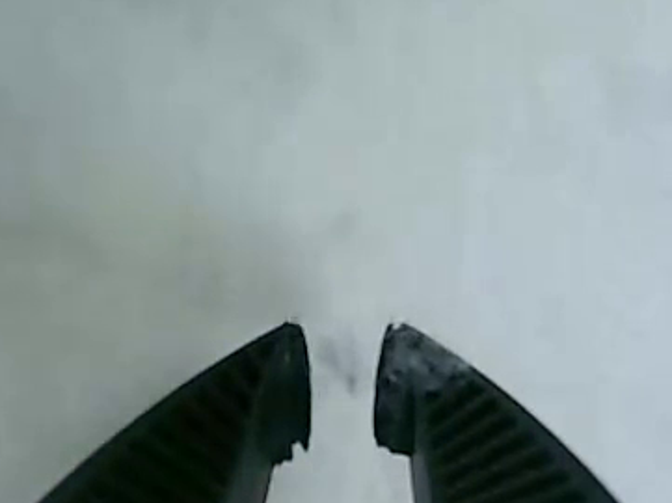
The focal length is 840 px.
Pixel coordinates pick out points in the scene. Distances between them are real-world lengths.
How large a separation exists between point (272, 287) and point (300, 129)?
1.08 inches

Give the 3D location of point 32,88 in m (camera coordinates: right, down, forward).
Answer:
(-0.047, -0.025, 0.135)

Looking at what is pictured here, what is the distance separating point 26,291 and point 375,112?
64mm

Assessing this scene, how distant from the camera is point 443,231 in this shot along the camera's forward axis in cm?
14.8

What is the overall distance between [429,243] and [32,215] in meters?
0.07

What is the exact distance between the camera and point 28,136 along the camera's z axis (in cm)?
13.6

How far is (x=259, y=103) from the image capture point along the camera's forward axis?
0.468 ft

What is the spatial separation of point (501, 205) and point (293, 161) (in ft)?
0.13

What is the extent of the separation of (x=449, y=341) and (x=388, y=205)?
27 millimetres

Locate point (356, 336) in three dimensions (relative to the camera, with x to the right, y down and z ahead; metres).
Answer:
(0.004, 0.015, 0.145)

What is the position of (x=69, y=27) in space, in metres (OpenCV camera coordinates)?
(-0.042, -0.035, 0.135)

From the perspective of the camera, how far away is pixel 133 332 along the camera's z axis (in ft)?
0.46

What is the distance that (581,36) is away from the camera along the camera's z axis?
0.15 m

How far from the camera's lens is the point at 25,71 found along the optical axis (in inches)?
5.29

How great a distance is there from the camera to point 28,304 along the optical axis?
0.447ft

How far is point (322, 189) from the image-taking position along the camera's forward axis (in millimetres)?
145

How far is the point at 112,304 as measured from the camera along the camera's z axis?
13.9 centimetres

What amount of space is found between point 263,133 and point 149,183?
0.02 meters
